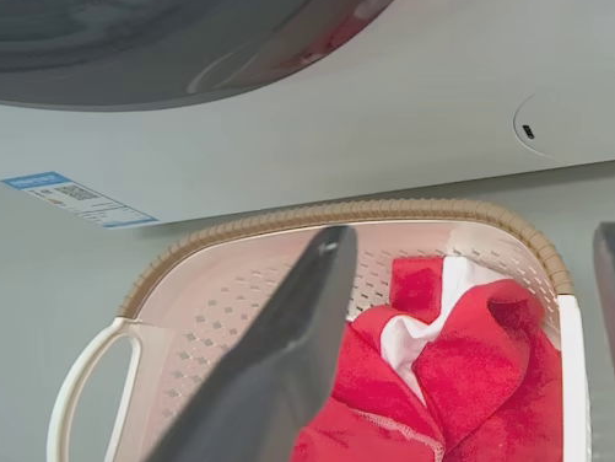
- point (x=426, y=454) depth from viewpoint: 302mm
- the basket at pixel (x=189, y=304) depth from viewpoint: 415mm
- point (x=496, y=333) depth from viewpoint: 313mm
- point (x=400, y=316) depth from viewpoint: 356mm
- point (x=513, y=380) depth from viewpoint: 304mm
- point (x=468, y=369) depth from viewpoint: 316mm
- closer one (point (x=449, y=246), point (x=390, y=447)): Point (x=390, y=447)
